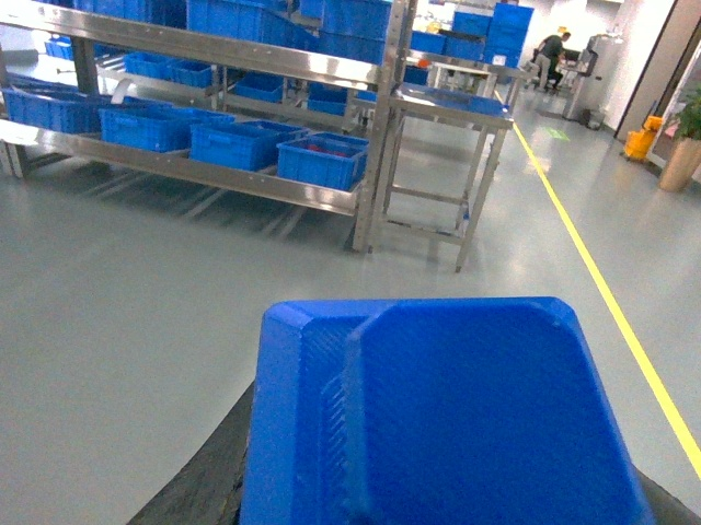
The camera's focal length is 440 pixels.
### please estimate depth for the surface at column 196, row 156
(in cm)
211.8cm.

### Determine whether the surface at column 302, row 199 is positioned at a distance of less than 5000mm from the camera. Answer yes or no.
Yes.

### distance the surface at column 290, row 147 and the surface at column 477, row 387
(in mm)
2028mm.

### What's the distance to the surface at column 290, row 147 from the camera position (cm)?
197.6cm.

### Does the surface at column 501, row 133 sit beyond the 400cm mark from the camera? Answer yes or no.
No.

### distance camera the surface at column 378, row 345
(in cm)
5.7cm.

